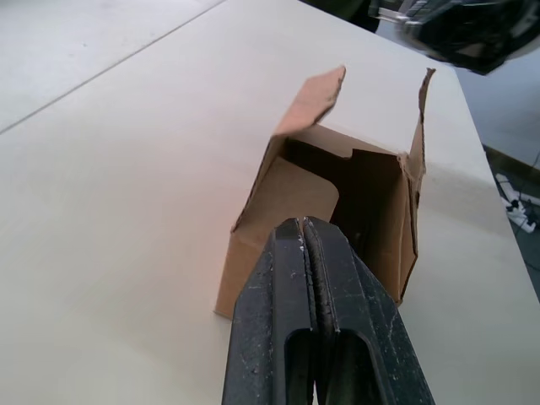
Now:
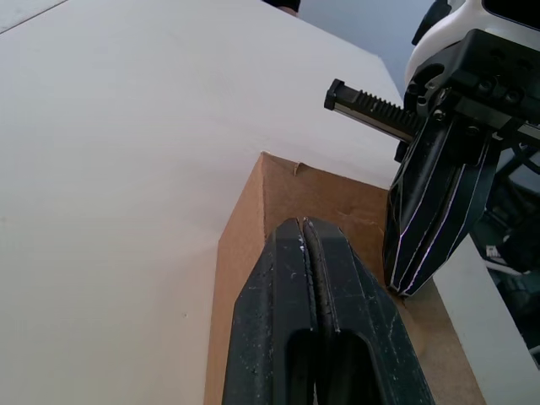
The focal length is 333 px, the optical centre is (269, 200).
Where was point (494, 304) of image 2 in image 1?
[526, 297]
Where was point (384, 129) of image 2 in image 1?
moved
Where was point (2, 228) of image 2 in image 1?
[127, 171]
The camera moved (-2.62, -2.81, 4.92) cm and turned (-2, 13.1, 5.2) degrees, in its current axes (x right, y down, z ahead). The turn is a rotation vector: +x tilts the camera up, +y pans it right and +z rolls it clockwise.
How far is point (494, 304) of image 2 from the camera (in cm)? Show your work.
Same point in image 1: (526, 297)
Lens distortion: too large to triangulate
Estimated depth ≈ 24.6 cm
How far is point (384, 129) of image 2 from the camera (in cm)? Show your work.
Same point in image 1: it moved, so can't triangulate
Estimated depth ≈ 15.5 cm
